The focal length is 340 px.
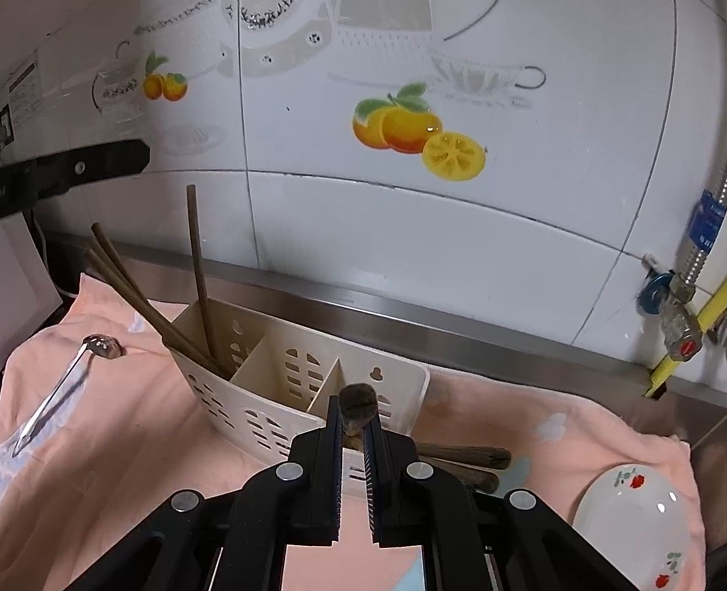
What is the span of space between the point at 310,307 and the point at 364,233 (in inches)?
3.49

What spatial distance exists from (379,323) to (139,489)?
0.297 meters

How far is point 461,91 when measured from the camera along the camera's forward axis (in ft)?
0.625

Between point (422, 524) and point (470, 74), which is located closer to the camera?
point (422, 524)

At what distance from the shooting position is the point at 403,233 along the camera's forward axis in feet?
0.892

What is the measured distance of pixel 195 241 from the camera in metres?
0.240

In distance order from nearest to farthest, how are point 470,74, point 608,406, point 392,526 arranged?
point 392,526
point 470,74
point 608,406

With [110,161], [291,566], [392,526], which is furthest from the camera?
[291,566]

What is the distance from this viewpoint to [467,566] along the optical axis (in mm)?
42

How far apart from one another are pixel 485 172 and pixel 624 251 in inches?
5.30

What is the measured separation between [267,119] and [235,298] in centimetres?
18.8

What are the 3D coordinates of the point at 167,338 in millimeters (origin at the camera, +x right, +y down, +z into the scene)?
(-146, 30, 218)

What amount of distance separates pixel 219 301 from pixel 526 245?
0.822 feet

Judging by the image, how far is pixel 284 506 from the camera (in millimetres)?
62

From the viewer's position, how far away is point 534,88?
0.562ft

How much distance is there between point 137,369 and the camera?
0.348 m

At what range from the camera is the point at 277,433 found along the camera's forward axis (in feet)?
0.735

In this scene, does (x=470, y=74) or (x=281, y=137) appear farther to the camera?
(x=281, y=137)

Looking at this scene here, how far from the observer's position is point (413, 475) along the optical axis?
0.234ft

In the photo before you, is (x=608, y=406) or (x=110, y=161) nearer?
(x=110, y=161)

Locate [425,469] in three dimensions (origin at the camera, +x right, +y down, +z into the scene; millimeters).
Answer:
(16, 43, 74)

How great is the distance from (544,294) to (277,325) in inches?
8.83

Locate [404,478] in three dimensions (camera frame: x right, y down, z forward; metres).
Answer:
(0.010, 0.043, 0.071)
